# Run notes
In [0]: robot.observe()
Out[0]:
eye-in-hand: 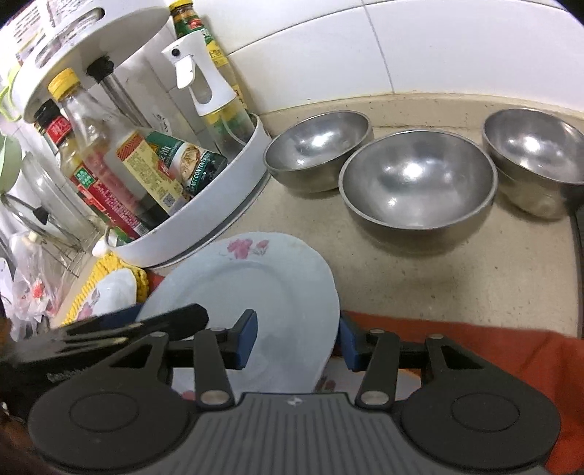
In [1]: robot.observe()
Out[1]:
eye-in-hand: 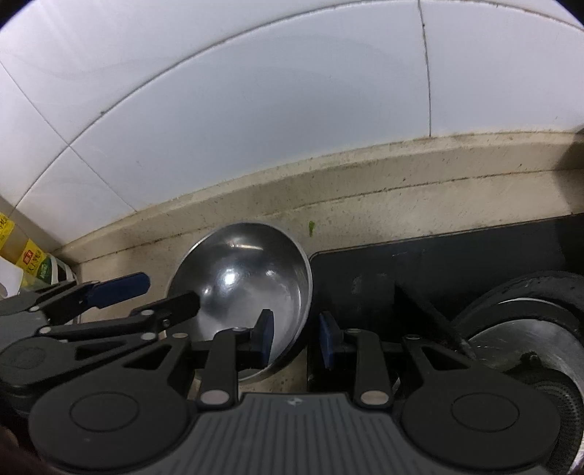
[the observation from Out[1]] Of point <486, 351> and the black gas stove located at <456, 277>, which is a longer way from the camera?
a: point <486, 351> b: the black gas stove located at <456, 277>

b: the black gas stove located at <456, 277>

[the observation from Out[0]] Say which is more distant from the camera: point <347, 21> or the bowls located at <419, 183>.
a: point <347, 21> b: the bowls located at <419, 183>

a: point <347, 21>

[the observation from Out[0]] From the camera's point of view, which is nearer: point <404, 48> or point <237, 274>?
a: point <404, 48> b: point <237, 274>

b: point <237, 274>

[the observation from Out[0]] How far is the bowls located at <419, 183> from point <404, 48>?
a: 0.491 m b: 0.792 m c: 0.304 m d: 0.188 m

d: 0.188 m

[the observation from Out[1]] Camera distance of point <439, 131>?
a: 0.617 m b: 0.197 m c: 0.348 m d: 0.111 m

b: 0.197 m

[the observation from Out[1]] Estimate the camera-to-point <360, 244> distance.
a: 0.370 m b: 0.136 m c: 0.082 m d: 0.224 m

d: 0.224 m

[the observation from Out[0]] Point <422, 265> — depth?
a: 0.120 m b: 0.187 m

b: 0.187 m

